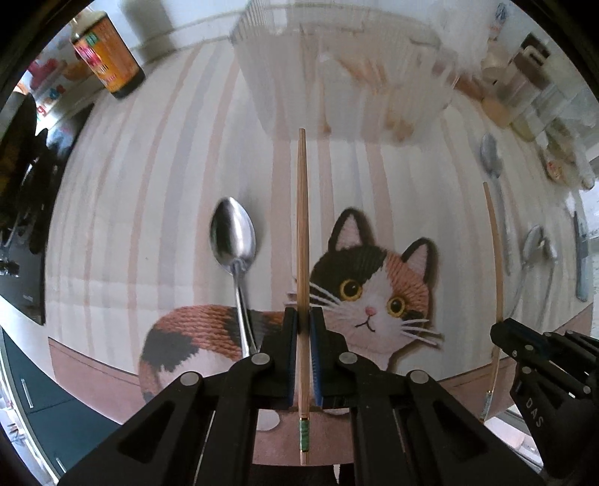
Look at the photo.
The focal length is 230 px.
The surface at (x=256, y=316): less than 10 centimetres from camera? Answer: No.
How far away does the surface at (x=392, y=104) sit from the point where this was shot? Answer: About 12.7 centimetres.
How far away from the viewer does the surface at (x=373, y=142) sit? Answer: About 18.2 centimetres.
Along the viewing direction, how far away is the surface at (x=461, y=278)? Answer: About 16.2 centimetres.
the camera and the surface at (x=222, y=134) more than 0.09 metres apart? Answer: Yes.
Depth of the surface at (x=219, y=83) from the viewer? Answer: About 19.9 centimetres.
